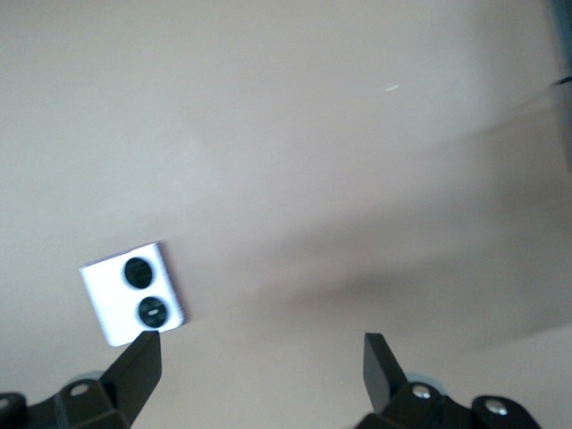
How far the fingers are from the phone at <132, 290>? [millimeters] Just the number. 229
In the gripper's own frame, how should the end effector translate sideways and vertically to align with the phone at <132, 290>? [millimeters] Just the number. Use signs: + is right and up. (-142, -35)
